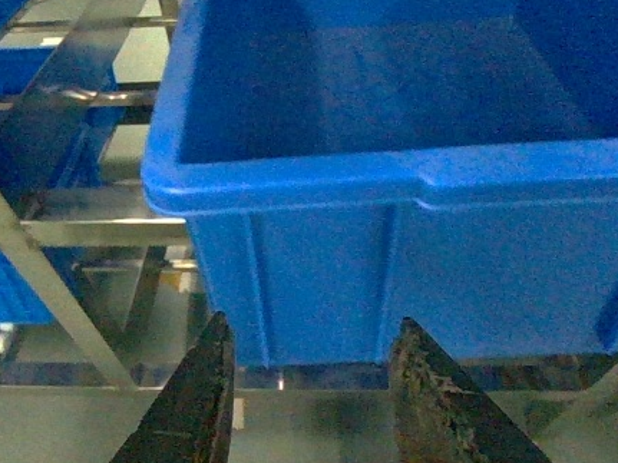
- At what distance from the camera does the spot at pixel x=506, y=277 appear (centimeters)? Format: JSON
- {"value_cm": 30.0}
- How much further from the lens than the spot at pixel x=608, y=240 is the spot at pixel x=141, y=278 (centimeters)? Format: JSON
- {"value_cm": 59.3}
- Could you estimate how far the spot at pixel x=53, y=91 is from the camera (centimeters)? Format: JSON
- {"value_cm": 55.7}
